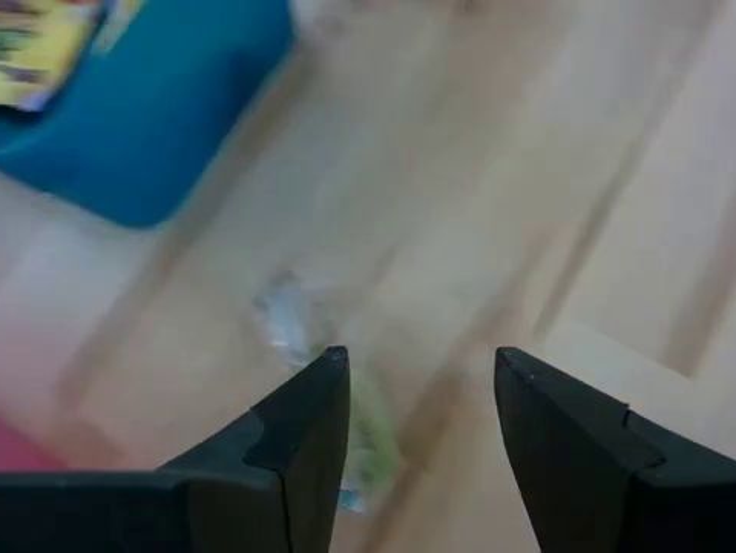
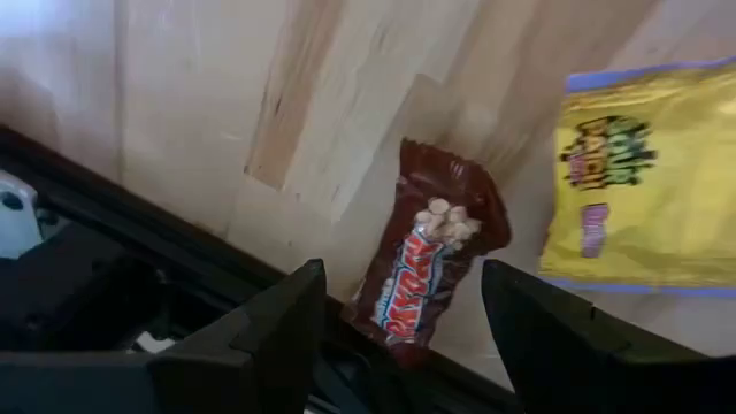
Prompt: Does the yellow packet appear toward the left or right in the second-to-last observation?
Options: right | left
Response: left

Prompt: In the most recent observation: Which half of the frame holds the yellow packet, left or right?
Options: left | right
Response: right

